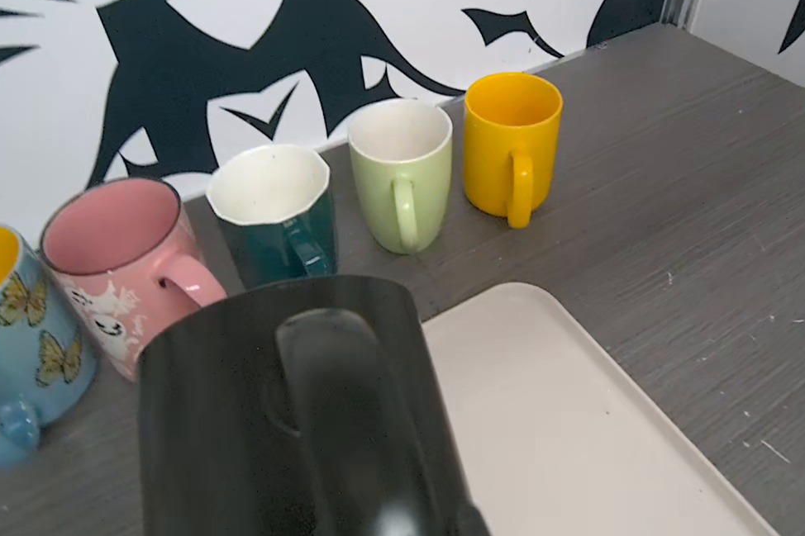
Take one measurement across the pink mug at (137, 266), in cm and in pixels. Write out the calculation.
Real span ≈ 8.1 cm
Opposite edges: (75, 307), (191, 232)
Span in the image = sqrt((191 - 75)^2 + (307 - 232)^2) = 138 px
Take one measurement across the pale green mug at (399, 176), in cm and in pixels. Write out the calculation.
Real span ≈ 7.5 cm
Opposite edges: (354, 176), (450, 176)
Span in the image = 450 - 354 = 96 px
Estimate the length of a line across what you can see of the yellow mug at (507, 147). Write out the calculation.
Real span ≈ 11.9 cm
Opposite edges: (497, 215), (518, 74)
Span in the image = sqrt((518 - 497)^2 + (215 - 74)^2) = 143 px
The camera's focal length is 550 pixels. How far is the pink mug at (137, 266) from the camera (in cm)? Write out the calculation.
Depth = focal length * real span / span in the image = 550 * 8.1 / 138 = 32.3 cm
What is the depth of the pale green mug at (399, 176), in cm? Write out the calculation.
Depth = focal length * real span / span in the image = 550 * 7.5 / 96 = 43.0 cm
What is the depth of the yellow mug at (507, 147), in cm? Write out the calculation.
Depth = focal length * real span / span in the image = 550 * 11.9 / 143 = 45.8 cm
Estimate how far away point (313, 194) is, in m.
0.409
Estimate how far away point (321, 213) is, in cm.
37.7
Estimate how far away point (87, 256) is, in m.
0.371
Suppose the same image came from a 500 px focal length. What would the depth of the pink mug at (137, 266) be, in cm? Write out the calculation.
Depth = focal length * real span / span in the image = 500 * 8.1 / 138 = 29.3 cm
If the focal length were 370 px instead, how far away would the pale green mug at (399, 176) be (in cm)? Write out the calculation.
Depth = focal length * real span / span in the image = 370 * 7.5 / 96 = 28.9 cm
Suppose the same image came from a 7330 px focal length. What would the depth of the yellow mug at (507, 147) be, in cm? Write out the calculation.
Depth = focal length * real span / span in the image = 7330 * 11.9 / 143 = 610.0 cm
